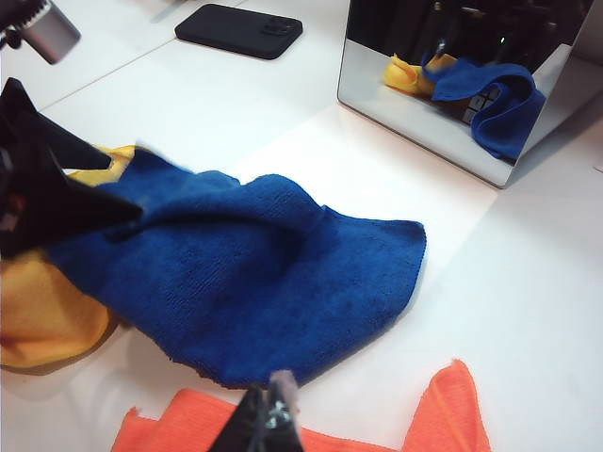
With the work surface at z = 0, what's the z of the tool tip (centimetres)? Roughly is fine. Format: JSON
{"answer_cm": 19}
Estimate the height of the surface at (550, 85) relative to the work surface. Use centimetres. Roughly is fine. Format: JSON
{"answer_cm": 9}
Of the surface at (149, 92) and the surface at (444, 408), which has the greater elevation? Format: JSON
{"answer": "surface at (444, 408)"}
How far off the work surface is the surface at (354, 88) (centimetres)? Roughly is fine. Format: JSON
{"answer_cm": 2}
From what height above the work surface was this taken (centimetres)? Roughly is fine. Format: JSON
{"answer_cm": 28}
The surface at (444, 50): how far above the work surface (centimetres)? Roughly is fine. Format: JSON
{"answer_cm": 8}
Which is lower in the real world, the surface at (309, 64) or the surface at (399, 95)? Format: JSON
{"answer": "surface at (309, 64)"}
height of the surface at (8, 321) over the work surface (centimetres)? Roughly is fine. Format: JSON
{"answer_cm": 4}
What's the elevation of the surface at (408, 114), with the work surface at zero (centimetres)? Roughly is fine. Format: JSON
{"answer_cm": 2}
